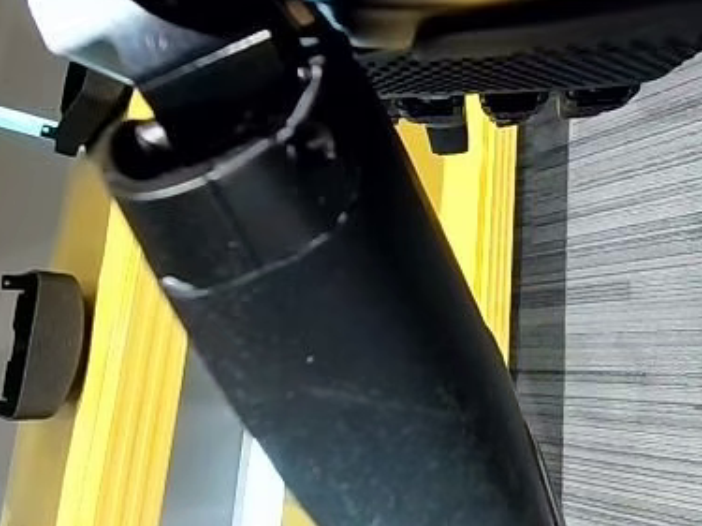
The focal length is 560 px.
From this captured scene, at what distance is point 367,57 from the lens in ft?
0.207

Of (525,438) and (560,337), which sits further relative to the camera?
(560,337)

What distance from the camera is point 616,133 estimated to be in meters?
0.798

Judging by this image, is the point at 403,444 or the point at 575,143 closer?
the point at 403,444

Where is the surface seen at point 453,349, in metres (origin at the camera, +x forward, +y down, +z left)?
(0.069, 0.011, -0.013)

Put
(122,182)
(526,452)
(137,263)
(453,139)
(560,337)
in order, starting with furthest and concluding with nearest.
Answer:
(560,337), (137,263), (453,139), (526,452), (122,182)

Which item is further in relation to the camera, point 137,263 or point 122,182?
point 137,263

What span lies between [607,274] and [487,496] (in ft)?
2.551

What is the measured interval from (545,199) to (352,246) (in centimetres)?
89.2

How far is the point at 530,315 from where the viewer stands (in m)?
0.866

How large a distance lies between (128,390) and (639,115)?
2.430 feet

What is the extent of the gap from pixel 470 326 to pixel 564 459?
80.8 centimetres

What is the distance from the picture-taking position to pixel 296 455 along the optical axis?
0.072 meters

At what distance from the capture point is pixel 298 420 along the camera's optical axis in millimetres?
69

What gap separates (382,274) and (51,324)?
1.731 ft

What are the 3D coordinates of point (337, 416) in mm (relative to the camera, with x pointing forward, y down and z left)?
(69, 18, 1)

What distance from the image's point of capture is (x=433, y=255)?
0.223ft

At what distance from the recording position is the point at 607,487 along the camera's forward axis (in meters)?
0.715

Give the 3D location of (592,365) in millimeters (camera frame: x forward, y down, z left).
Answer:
(763, 148, -345)

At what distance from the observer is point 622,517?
69.2cm

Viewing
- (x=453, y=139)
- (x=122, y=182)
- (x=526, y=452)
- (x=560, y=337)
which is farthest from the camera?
(x=560, y=337)

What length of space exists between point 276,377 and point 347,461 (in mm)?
15

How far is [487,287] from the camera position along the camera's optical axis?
0.672 m
